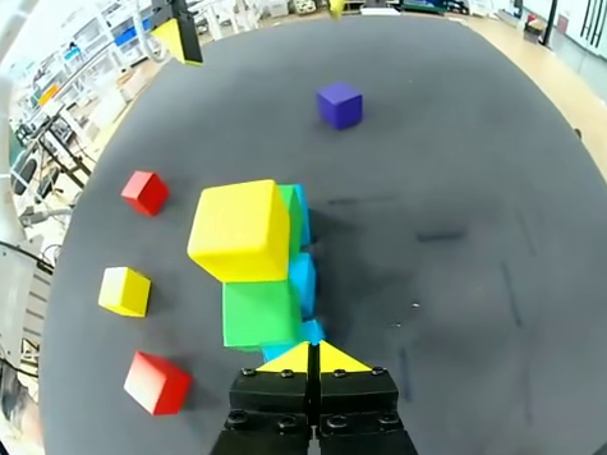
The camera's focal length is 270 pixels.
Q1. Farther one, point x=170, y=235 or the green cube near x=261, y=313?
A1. point x=170, y=235

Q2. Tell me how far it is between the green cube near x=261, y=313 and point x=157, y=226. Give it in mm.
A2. 167

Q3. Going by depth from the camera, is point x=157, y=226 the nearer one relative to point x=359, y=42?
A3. Yep.

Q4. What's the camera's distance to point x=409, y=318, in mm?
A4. 145

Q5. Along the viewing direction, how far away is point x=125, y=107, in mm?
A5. 2368

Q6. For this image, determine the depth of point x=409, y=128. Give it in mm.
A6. 224

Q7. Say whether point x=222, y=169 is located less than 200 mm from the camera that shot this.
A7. Nope.

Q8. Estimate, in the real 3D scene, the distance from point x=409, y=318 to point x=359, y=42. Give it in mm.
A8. 395

